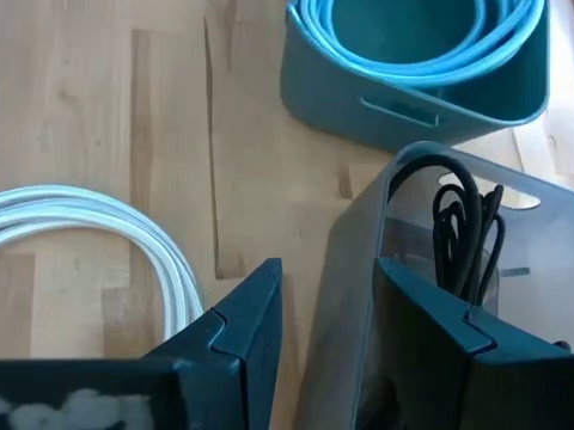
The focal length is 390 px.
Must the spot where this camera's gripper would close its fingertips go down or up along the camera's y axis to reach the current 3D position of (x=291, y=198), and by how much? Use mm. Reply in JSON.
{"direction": "up", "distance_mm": 28}

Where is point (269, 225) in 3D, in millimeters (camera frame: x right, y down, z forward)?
(-10, 6, 227)

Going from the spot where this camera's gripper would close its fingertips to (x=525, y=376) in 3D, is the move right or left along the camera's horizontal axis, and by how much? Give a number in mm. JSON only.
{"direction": "right", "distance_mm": 17}

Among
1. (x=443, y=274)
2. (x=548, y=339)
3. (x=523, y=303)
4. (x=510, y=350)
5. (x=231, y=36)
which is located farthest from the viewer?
(x=231, y=36)

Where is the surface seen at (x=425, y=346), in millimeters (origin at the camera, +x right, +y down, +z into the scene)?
(28, 27, 78)

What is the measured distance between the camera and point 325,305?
20.8cm

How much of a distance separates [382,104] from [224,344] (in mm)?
166

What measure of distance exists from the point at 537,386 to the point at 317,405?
0.15 meters

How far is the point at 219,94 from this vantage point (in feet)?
0.78

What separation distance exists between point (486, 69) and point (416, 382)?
0.586ft

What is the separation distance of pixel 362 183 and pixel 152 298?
0.465 ft

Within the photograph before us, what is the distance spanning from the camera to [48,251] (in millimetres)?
196

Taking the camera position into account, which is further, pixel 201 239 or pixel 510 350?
pixel 201 239

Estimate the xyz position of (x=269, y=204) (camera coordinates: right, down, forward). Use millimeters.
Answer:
(-10, -6, 230)

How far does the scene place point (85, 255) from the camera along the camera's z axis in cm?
19.9

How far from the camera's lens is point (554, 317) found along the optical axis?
21.0 centimetres

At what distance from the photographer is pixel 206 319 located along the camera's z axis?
71 millimetres

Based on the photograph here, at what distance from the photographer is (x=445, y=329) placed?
6.9cm

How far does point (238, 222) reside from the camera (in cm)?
22.3

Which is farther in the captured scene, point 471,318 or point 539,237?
point 539,237

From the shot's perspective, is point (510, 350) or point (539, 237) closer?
point (510, 350)

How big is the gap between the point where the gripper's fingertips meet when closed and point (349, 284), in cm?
7.0

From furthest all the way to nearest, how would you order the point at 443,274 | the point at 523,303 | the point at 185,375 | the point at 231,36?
the point at 231,36, the point at 523,303, the point at 443,274, the point at 185,375

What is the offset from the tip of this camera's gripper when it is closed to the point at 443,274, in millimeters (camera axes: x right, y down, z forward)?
(61, 11, 76)

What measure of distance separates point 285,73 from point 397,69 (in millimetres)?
64

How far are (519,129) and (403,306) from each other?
0.889 ft

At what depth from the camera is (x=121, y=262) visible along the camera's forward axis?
203 mm
